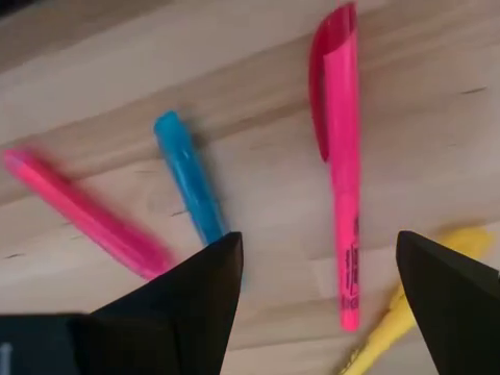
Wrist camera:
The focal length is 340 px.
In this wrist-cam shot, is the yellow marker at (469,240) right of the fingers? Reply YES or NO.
YES
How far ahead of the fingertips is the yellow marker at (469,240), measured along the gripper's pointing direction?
~26 mm
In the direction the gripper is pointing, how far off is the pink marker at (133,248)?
~40 mm
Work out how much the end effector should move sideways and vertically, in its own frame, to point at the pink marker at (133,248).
84 mm left, 23 mm down
